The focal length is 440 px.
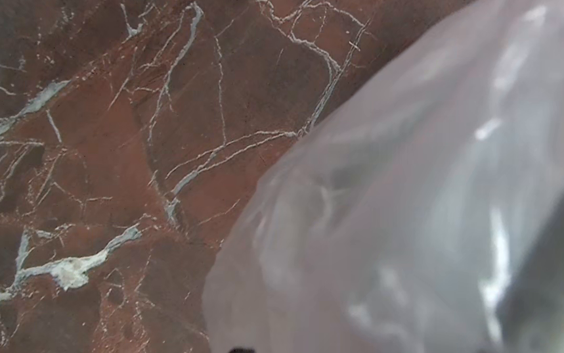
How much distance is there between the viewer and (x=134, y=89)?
0.307 meters

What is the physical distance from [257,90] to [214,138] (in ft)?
0.140

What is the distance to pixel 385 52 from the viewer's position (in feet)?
0.965

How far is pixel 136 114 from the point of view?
1.018 feet

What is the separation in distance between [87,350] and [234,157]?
16.5 centimetres

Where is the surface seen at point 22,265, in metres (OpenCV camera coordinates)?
(-0.176, 0.054, 0.336)

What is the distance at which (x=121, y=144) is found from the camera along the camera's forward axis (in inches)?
12.40

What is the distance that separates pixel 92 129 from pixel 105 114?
1.3 cm

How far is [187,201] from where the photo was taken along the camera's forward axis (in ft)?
1.054

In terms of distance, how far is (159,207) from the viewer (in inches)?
12.72

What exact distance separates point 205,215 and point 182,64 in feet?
0.327

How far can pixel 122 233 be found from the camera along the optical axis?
0.328m

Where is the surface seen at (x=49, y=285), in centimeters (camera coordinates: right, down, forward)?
(-15.9, 6.7, 33.8)

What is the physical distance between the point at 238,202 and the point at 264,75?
0.085 m

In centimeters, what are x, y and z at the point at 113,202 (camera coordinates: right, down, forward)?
(-11.4, 1.4, 32.4)

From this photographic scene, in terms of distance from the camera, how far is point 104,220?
326mm

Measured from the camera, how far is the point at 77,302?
0.339 meters

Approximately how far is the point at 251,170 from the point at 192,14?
0.352 ft
